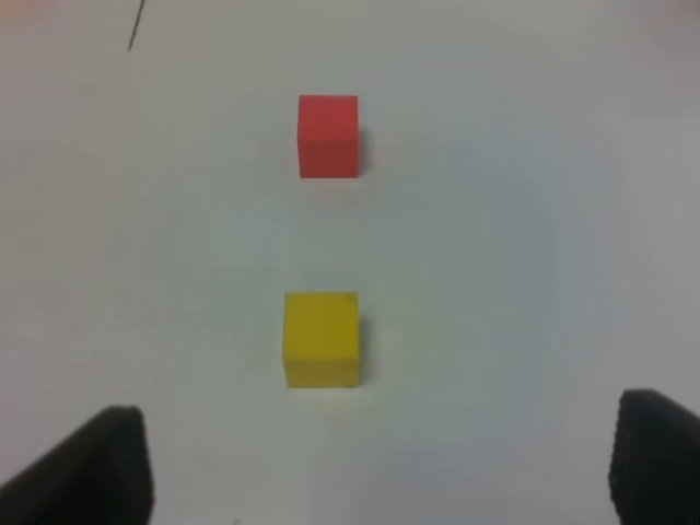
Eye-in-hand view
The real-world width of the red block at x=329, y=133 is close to 39 millimetres.
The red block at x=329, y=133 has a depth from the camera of 431 millimetres.
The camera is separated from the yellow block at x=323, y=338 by 350 millimetres.
